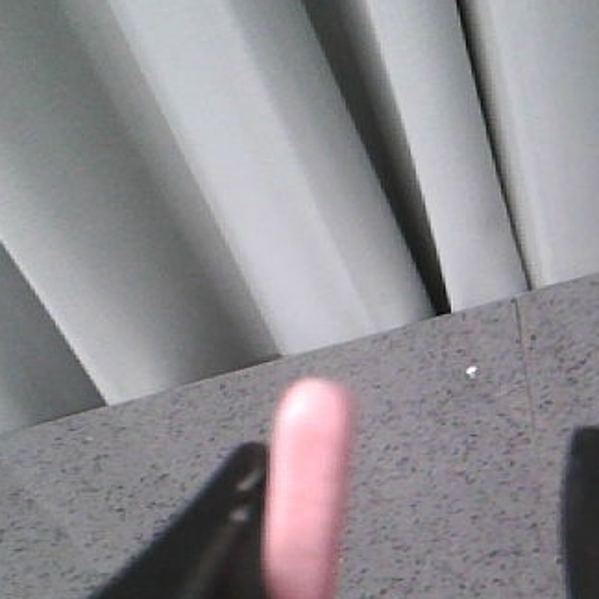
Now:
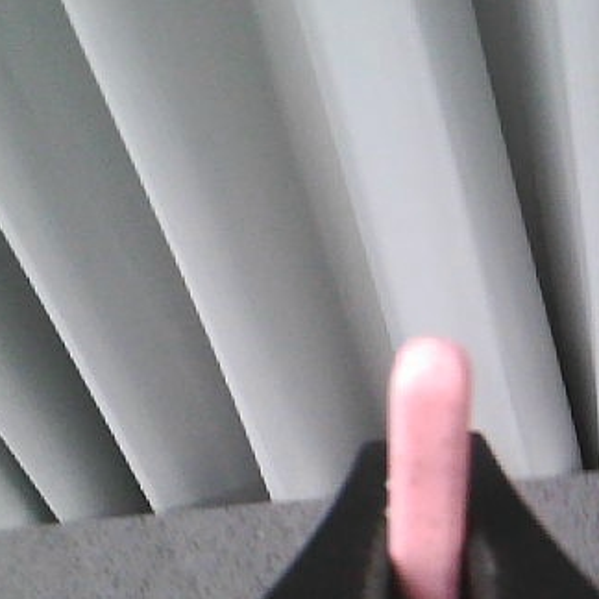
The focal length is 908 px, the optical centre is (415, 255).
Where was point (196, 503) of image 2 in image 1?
[25, 423]
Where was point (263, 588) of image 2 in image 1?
[90, 489]
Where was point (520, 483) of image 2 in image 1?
[365, 341]
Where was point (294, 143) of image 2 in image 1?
out of view
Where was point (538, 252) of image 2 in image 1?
[350, 82]
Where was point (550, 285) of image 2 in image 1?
[368, 119]
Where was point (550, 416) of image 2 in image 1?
[385, 260]
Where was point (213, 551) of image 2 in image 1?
[39, 464]
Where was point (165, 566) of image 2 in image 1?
out of view
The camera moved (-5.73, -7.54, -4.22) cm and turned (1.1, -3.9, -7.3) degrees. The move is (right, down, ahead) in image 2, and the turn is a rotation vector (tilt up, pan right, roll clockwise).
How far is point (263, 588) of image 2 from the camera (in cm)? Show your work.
Match in image 1: (90, 489)
Lens distortion: small
Corrected for the turn = (90, 489) rotated by (-1.1, 3.9, 7.3) degrees = (129, 463)
Shift in x = 129 - 263 = -134 px
Pixels from centre = 129 - 415 = -286 px
Depth = (focal length * move right - pixels from centre * move ahead) / shift = (908 * (-5.73) - (-286) * (-4.22)) / (-134) = (-5202.84 - 1206.92) / (-134) = -6409.76 / (-134) = 47.8 cm
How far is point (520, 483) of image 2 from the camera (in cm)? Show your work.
Match in image 1: (365, 341)
Lens distortion: small
Corrected for the turn = (365, 341) rotated by (-1.1, 3.9, 7.3) degrees = (415, 355)
Shift in y = 355 - 483 = -128 px
Pixels from centre = 355 - 255 = 100 px
Depth = (focal length * move down - pixels from centre * move ahead) / shift = (908 * (-7.54) - 100 * (-4.22)) / (-128) = (-6846.32 - (-422)) / (-128) = -6424.32 / (-128) = 50.2 cm
